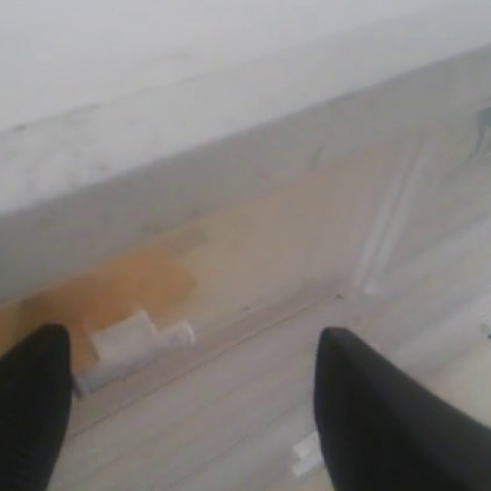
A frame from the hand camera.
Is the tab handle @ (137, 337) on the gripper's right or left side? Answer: Should be left.
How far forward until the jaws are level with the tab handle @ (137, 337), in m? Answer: That'd be 0.017 metres.
